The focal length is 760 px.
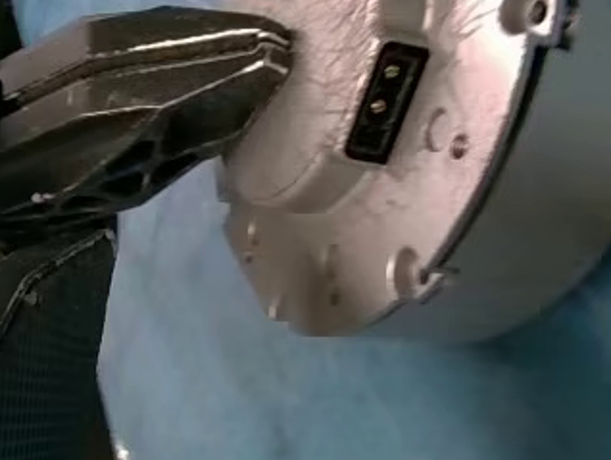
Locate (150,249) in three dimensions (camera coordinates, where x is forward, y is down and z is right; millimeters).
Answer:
(278, 7, -56)

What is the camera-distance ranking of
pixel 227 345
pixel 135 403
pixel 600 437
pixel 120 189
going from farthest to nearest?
pixel 135 403, pixel 227 345, pixel 120 189, pixel 600 437

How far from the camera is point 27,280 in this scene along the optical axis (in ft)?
0.251

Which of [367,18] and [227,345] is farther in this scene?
[227,345]

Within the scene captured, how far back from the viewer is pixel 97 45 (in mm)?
118

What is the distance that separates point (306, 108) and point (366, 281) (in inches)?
1.04

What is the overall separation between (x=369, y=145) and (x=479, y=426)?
0.057 metres

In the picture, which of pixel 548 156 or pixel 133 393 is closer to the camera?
pixel 548 156

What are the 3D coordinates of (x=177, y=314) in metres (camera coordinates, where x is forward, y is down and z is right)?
(0.249, 0.028, -0.041)

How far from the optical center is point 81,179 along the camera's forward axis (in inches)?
4.97

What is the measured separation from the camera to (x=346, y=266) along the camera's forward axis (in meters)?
0.112

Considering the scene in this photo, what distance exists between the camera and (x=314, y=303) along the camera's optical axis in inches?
4.67

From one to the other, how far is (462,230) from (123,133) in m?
0.057

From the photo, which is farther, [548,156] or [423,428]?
[423,428]

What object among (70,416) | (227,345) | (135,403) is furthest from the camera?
(135,403)

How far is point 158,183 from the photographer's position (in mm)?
136

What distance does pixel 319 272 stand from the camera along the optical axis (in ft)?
0.387

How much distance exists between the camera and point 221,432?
0.702 ft

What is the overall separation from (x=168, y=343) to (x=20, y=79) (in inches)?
5.52

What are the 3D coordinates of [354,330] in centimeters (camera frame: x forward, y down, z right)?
(10.9, 1.4, 0.7)

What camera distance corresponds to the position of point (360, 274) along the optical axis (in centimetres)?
10.8

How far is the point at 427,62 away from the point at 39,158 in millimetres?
70

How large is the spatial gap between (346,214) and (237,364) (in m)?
0.109
